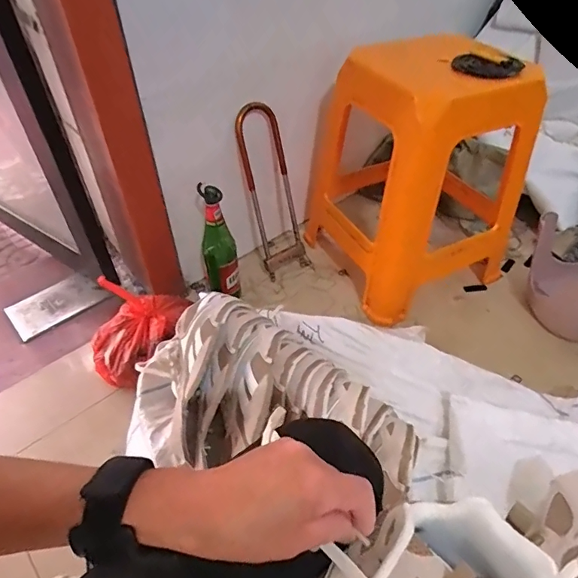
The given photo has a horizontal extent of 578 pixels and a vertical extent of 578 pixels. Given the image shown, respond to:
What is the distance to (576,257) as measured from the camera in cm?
105.8

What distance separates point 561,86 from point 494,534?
1338 mm

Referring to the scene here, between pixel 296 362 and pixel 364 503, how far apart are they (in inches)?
13.18

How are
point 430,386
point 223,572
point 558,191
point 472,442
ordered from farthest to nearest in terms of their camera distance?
point 558,191 → point 430,386 → point 472,442 → point 223,572

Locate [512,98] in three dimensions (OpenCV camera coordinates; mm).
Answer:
(374, -318, 727)

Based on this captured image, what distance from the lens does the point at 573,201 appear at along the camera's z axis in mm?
1093

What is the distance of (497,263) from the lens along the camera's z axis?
3.369 feet

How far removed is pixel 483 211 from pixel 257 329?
83.6 cm

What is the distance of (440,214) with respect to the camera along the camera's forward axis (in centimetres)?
119.6

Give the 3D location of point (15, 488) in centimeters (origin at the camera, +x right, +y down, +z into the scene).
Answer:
(-14.3, 10.4, 22.7)

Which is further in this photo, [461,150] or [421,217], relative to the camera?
[461,150]

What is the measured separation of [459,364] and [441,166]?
0.36 metres

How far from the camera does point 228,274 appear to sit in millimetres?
924

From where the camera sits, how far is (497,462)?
25.89 inches

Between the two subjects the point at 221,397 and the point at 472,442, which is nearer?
the point at 221,397

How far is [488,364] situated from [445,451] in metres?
0.26

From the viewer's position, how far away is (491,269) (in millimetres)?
1024

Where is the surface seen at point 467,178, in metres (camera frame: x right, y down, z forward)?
(0.467, -0.288, 1.135)

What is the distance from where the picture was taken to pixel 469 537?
1.063 ft

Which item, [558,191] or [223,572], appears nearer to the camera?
[223,572]

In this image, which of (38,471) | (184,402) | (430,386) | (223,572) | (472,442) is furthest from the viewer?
(430,386)

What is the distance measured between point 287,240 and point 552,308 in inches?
24.57

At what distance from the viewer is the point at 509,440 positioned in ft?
2.20
